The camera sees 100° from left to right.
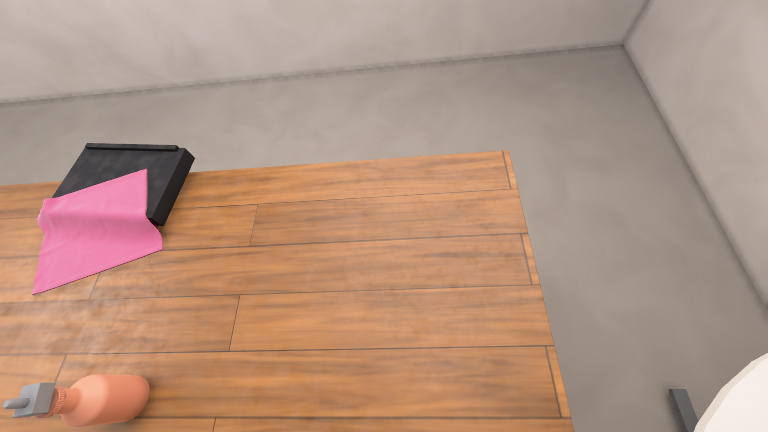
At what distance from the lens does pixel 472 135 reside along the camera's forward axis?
6.474 feet

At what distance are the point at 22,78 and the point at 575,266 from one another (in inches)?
154.05

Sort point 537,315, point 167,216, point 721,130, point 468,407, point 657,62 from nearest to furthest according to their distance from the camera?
point 468,407 < point 537,315 < point 167,216 < point 721,130 < point 657,62

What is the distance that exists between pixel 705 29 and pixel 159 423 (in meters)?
2.663

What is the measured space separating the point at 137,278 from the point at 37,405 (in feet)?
1.293

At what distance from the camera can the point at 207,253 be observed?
0.936 metres

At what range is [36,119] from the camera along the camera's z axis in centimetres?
247.4

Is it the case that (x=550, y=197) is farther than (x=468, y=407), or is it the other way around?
(x=550, y=197)

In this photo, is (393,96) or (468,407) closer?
(468,407)

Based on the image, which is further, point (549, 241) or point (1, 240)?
point (549, 241)

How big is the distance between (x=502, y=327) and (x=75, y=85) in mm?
3374

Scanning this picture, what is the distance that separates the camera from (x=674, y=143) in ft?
5.913

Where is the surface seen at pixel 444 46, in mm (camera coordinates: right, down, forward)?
(411, -1153, 2202)

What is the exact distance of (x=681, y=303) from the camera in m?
1.429

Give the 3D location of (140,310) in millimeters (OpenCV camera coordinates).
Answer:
(-659, 256, 877)

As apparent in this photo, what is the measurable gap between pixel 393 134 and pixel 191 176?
1.252 metres

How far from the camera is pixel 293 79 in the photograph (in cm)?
238.0

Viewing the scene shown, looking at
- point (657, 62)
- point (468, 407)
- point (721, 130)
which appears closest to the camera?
point (468, 407)

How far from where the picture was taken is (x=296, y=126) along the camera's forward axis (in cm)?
215.9

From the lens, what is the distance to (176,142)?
220.6cm

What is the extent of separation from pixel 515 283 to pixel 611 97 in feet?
6.033

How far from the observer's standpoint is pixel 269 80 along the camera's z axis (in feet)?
7.881

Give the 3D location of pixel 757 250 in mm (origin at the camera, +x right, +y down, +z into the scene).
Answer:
(1626, 150, 1409)
